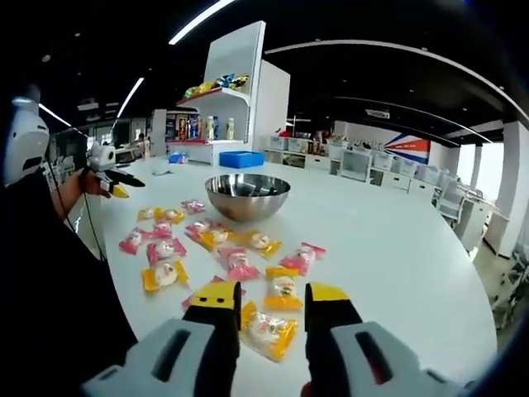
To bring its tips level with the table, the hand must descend 0.104 m.
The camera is 0.199 m above the table.
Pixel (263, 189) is 0.063 m above the table.
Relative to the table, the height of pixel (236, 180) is 0.076 m.
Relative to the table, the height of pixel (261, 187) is 0.066 m.
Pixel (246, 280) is 0.000 m above the table.
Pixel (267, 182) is 0.077 m above the table.
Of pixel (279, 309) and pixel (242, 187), pixel (279, 309) is lower.
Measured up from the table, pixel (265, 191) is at 0.060 m.
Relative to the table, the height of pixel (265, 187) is 0.068 m.
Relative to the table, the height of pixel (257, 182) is 0.073 m.
